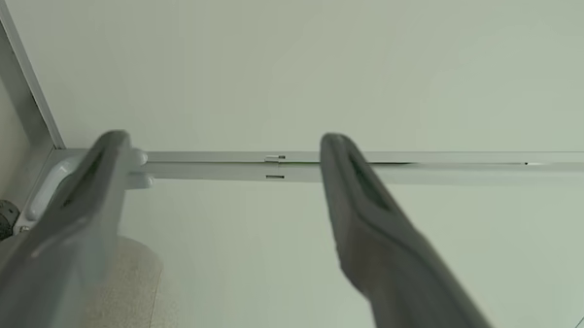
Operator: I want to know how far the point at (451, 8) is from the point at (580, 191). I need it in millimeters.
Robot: 493 mm
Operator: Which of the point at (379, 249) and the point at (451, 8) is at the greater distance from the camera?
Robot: the point at (451, 8)
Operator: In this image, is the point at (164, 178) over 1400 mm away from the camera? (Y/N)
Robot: N
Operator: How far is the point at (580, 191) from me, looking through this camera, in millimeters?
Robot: 965 mm
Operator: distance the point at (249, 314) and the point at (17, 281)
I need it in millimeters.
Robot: 1296 mm
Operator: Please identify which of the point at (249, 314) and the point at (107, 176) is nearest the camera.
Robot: the point at (107, 176)
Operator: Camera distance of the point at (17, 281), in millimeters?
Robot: 67 mm
